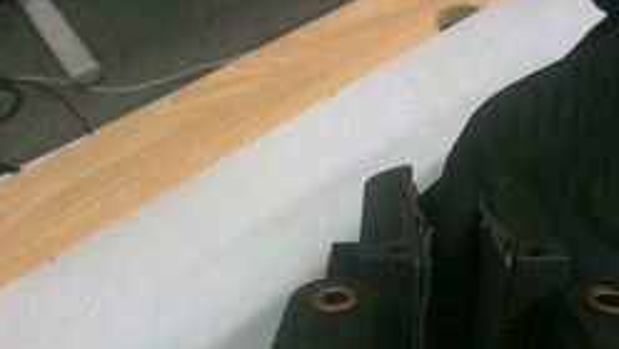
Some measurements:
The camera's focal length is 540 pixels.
the surface at (195, 110) to the surface at (63, 203) dist (mm): 107
far object the surface at (63, 203) vs the surface at (333, 322): surface at (63, 203)
sensor-to-surface at (195, 110) distance (mm): 410
